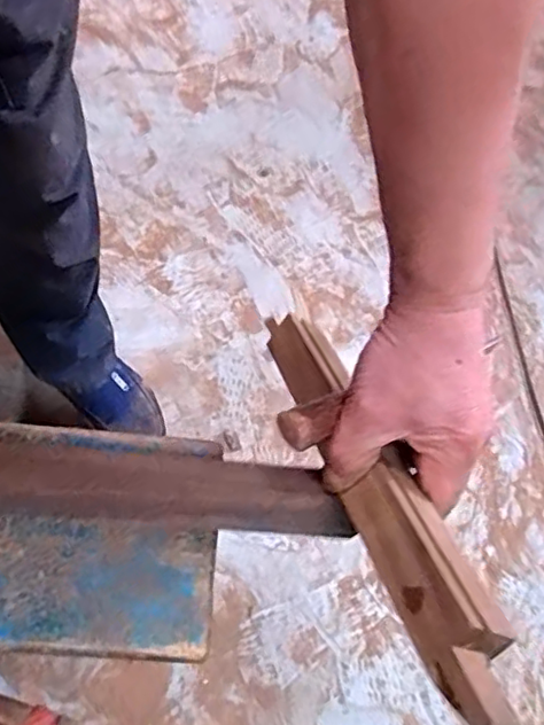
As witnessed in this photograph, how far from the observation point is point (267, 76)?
4.380 ft

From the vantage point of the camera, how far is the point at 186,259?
113.3 cm

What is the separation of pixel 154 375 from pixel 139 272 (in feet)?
0.61

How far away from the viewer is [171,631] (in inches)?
16.25

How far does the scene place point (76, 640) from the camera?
1.323 feet

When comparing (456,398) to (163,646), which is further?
(163,646)

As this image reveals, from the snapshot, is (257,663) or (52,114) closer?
(52,114)

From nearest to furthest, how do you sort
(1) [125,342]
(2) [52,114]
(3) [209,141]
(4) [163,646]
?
(4) [163,646], (2) [52,114], (1) [125,342], (3) [209,141]

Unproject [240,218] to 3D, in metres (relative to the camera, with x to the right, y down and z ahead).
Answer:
(-0.054, -0.243, 1.180)

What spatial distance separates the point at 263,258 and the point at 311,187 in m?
0.18

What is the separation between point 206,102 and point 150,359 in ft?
1.74

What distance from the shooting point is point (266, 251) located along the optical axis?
115.8 centimetres

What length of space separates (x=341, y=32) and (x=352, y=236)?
0.46 m

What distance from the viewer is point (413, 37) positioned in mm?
287

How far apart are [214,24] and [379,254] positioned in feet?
1.94

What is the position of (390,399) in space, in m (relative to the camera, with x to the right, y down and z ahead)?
(0.060, 0.019, 0.355)

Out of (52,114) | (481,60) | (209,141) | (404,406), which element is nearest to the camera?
(481,60)

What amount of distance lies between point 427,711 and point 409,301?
74.2 centimetres

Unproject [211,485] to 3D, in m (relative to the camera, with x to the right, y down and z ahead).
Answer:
(-0.038, 0.077, 0.424)

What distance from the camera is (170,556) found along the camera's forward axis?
1.427 feet

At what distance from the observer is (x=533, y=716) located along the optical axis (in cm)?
90.4

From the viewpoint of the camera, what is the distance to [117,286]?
1.09 metres

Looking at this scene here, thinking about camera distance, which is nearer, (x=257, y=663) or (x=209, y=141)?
(x=257, y=663)
